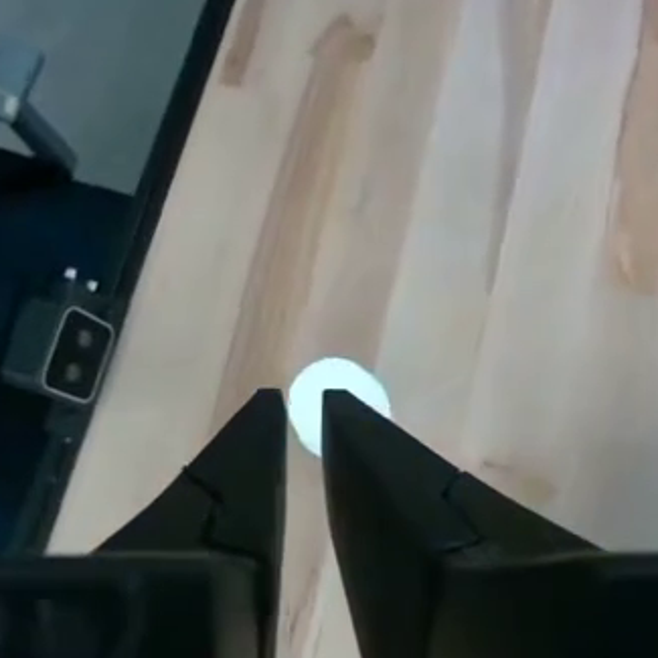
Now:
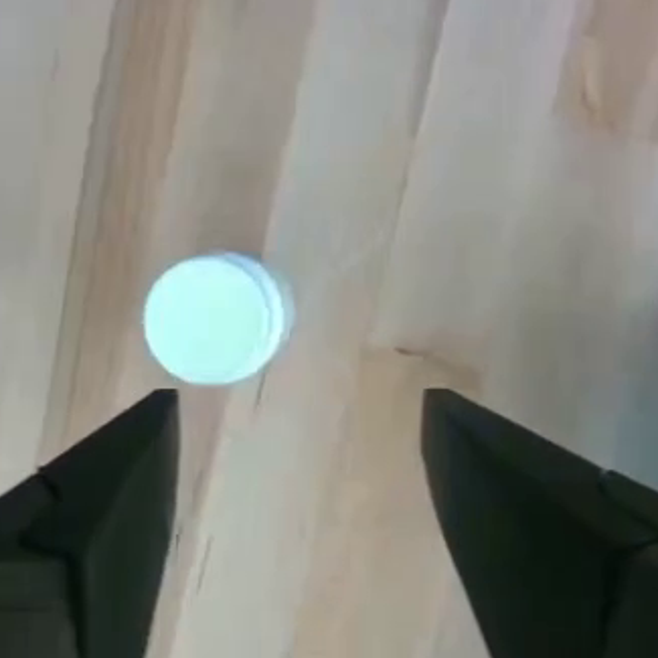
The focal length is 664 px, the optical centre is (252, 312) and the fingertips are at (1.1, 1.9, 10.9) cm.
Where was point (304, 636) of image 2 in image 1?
out of view
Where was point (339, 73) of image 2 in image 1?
[428, 258]
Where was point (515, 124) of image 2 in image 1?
[566, 291]
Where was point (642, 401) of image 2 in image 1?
out of view
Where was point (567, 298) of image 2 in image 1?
[623, 423]
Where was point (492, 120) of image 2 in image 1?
[549, 289]
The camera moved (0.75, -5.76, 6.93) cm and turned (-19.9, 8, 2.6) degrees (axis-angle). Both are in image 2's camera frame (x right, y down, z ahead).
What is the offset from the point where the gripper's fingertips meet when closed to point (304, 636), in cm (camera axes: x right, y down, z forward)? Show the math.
In image 1: out of view, so can't triangulate
Depth ≈ 25.8 cm
Right of the camera = (x − centre x) × depth / focal length = (304 − 252) × 25.8 / 664 = 2.0 cm
Down from the camera = (y − centre y) × depth / focal length = (636 − 312) × 25.8 / 664 = 12.6 cm
From the fingertips = (right, down, depth) − fingertips = (2.0, 12.6, 25.8) − (1.1, 1.9, 10.9) = (0.9, 10.7, 14.9) cm
Is that point where the fingertips would close? no
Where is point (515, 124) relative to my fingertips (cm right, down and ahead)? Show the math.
In image 1: (566, 291)
Lens distortion: small
Without the rotation = (566, 291) rotated by (19.9, -8, -2.6) degrees = (471, 43)
Parallax in y = 43 − 124 = -81 px
Pixels from centre = 43 − 312 = -269 px
Depth = (focal length × move down − pixels from centre × move ahead) / parallax = (664 × (-5.76) − (-269) × 6.93) / (-81) = (-3824.64 − (-1864.17)) / (-81) = -1960.47 / (-81) = 24.2 cm
Right of the camera = (x − centre x) × depth / focal length = (515 − 252) × 24.2 / 664 = 9.6 cm
Down from the camera = (y − centre y) × depth / focal length = (124 − 312) × 24.2 / 664 = -6.9 cm
From the fingertips = (right, down, depth) − fingertips = (9.6, -6.9, 24.2) − (1.1, 1.9, 10.9) = (8.5, -8.8, 13.3) cm
Is that point where the fingertips would close? no
